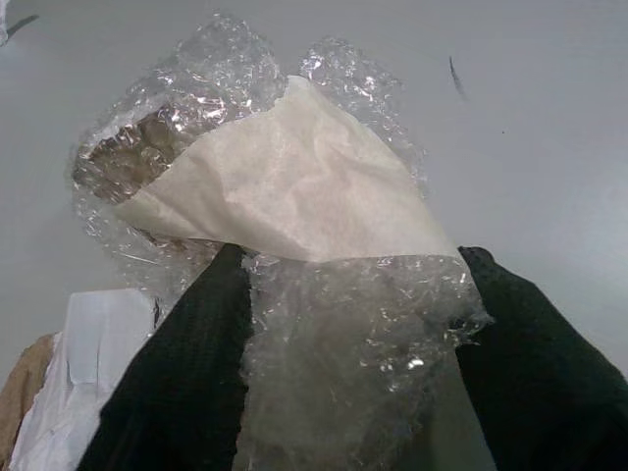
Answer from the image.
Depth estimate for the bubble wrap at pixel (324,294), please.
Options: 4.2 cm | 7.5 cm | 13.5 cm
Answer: 7.5 cm
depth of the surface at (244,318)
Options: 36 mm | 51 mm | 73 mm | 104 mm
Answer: 73 mm
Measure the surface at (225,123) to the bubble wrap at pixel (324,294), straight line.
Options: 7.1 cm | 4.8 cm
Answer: 4.8 cm
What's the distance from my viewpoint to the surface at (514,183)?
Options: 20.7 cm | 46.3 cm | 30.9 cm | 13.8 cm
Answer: 13.8 cm
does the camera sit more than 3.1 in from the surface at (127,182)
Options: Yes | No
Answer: Yes
